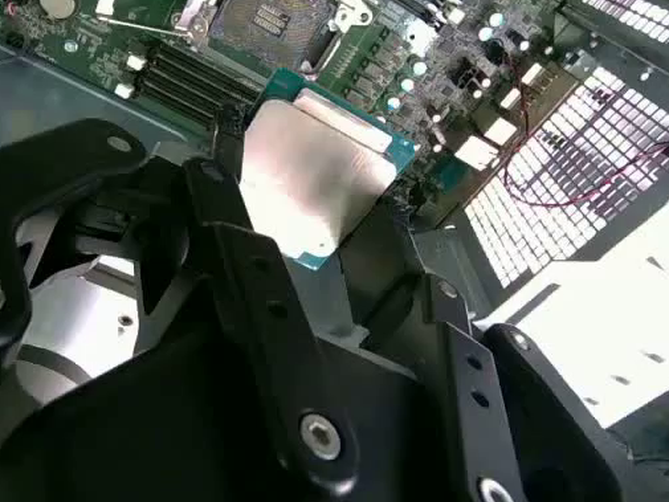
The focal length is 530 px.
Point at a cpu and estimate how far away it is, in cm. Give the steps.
Position in the image: (315, 176)
Edges: (245, 131), (367, 211)
Apparent span = √((367 − 245)² + (211 − 131)²) = 146 px
True span ≈ 4.2 cm
Distance from the camera = focal length × true span ÷ apparent span = 530 × 4.2 ÷ 146 = 15.2 cm
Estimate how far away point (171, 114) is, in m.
0.343
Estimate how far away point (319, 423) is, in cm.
6.4
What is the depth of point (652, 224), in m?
0.212
